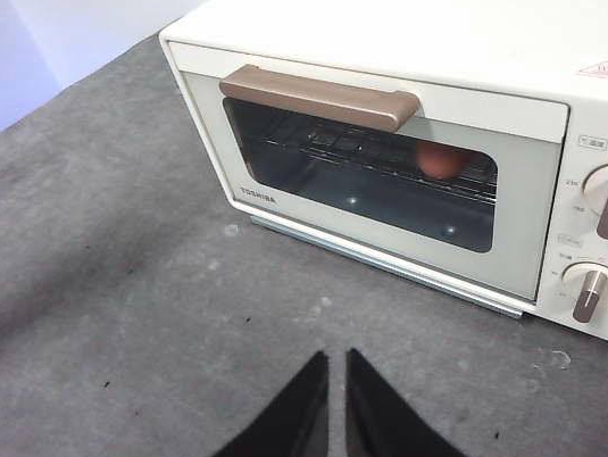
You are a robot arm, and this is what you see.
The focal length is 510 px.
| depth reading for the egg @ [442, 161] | 33.1 centimetres |
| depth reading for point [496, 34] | 29.4 centimetres |
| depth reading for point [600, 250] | 28.6 centimetres |
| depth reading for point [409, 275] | 41.1 centimetres |
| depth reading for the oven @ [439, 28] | 31.2 centimetres |
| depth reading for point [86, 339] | 46.2 centimetres |
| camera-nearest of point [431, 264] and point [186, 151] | point [431, 264] |
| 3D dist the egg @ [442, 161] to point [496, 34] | 8.0 centimetres |
